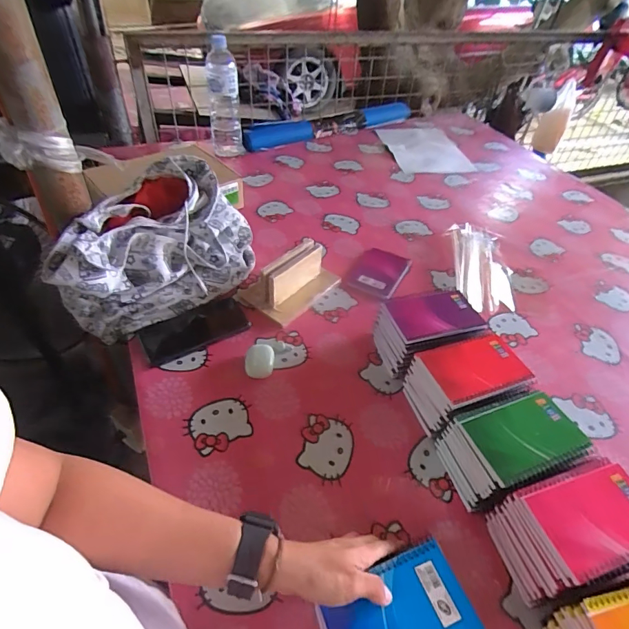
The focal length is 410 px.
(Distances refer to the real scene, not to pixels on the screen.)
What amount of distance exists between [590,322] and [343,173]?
66.2cm

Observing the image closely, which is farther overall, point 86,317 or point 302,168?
point 302,168

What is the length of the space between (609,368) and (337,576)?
1.890ft

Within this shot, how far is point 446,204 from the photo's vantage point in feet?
3.27

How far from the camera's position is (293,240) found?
2.808 ft

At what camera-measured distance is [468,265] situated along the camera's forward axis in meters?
0.83

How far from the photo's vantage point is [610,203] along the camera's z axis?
1055mm

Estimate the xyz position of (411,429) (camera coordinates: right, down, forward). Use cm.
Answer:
(13.5, 15.9, 56.7)

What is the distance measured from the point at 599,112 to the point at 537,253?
1265 millimetres

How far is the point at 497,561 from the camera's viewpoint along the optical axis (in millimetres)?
457

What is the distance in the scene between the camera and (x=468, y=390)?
1.673ft

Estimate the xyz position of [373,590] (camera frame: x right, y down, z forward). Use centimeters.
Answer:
(5.2, 24.1, 35.7)

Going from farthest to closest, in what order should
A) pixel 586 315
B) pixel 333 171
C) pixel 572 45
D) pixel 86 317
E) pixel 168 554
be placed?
pixel 572 45 > pixel 333 171 > pixel 586 315 > pixel 86 317 > pixel 168 554

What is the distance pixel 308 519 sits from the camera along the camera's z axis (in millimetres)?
477

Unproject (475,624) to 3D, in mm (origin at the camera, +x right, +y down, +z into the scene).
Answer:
(144, 277, 364)

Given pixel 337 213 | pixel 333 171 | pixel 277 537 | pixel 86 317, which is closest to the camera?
pixel 277 537

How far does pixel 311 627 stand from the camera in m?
0.40

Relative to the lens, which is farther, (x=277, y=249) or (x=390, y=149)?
(x=390, y=149)

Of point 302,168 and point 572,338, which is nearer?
point 572,338

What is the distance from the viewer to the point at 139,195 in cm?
69.6

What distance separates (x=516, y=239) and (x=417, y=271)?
0.28m

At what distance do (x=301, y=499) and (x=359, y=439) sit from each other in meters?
0.11

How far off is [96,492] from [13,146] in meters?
0.47
